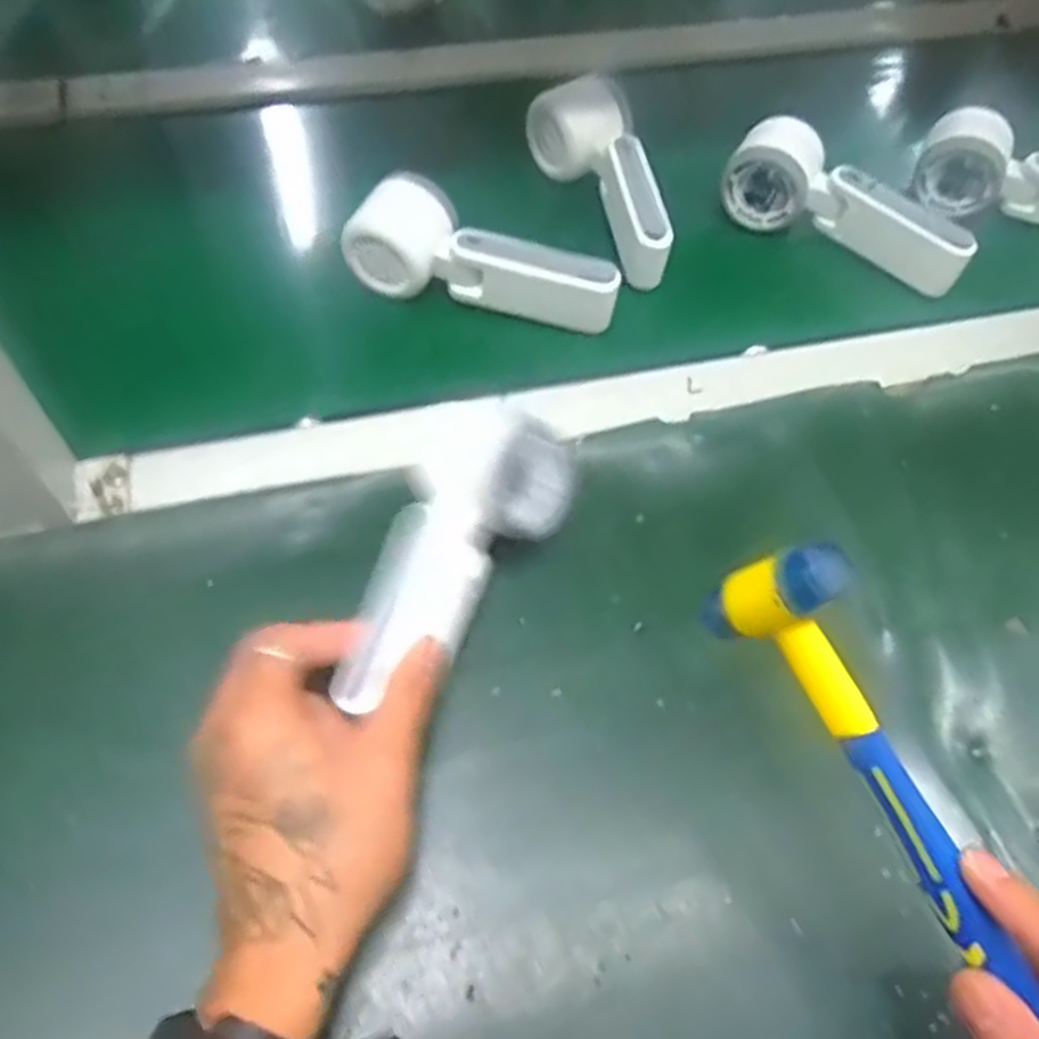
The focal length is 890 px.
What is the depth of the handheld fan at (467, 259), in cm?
52.8
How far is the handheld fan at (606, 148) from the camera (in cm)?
57.4
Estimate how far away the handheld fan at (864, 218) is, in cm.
58.5
